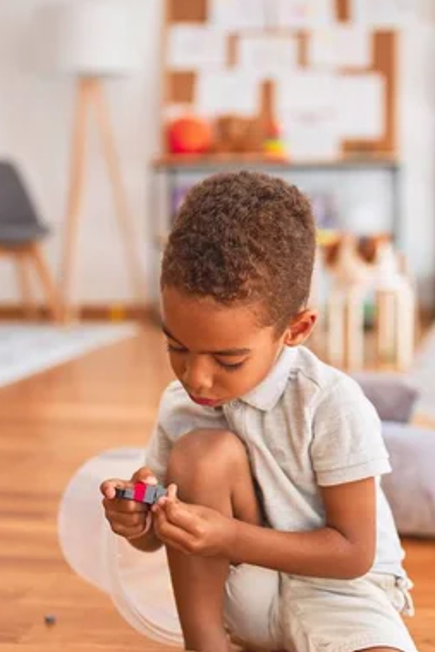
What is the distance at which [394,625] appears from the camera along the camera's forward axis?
1.04 metres

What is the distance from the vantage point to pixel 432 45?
483 centimetres

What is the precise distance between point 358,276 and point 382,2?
1.77 metres

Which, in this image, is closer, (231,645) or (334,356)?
(231,645)

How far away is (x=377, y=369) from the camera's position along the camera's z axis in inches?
141

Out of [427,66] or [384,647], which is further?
[427,66]

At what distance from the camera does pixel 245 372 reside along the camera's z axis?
95cm

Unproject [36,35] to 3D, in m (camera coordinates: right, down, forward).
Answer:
(-0.86, -1.38, 5.13)

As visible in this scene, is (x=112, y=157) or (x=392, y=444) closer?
(x=392, y=444)

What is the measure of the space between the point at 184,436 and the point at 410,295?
109 inches

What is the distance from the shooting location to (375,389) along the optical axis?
208 cm

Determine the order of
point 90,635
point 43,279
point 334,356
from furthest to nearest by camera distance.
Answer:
point 43,279
point 334,356
point 90,635

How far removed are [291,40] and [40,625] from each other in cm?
402

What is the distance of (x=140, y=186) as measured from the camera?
5107 mm

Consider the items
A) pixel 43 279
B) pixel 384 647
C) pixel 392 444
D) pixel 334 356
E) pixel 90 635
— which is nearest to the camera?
pixel 384 647

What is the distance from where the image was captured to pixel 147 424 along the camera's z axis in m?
2.54

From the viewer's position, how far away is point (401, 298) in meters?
3.71

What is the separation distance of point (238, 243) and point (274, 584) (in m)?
0.38

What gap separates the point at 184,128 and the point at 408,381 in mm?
2838

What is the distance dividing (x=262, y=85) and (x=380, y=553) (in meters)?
4.10

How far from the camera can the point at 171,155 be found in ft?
16.0

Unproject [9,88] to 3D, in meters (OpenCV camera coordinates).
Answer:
(-0.99, -1.13, 5.16)

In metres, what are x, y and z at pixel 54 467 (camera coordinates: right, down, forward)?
(-0.33, 0.28, 2.14)
